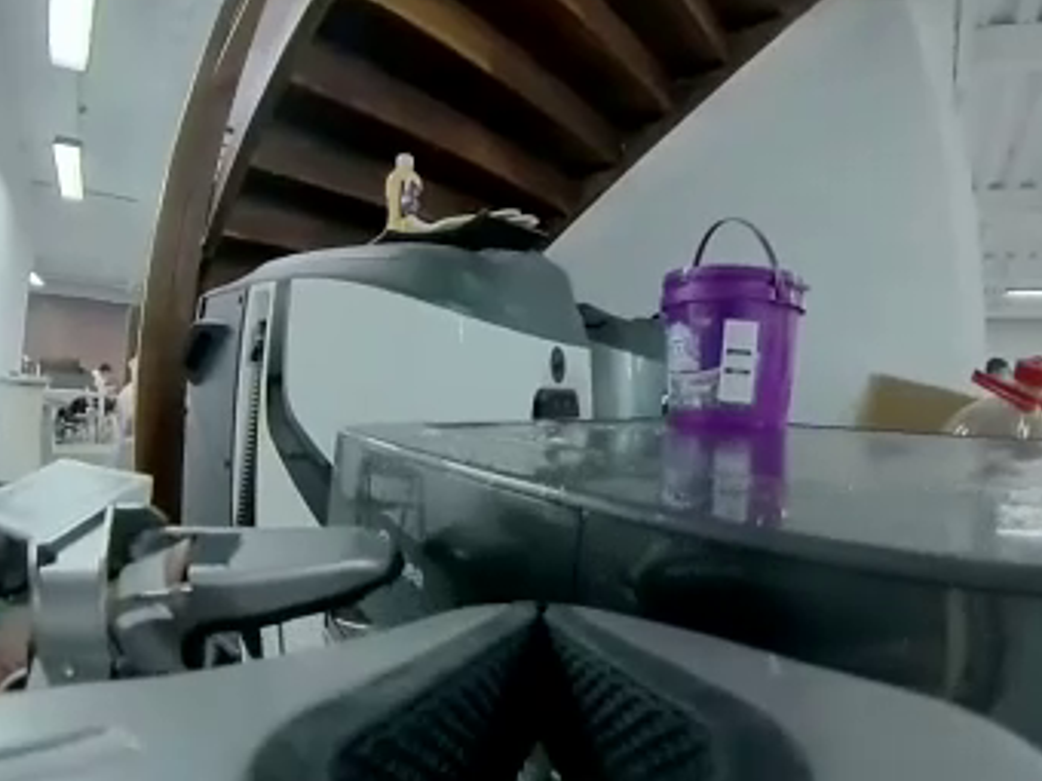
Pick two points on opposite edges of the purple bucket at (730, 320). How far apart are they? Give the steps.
Actual size ≈ 13.6 cm
Edges: (669, 324), (795, 324)
Apparent size = 795 − 669 = 126 px
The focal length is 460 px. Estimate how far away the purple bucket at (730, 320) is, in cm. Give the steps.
Distance = focal length × actual size ÷ apparent size = 460 × 13.6 ÷ 126 = 49.7 cm
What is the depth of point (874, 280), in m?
1.288
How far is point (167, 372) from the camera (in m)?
1.169
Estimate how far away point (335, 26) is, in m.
0.955
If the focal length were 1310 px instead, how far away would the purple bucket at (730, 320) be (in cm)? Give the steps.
Distance = focal length × actual size ÷ apparent size = 1310 × 13.6 ÷ 126 = 141.4 cm
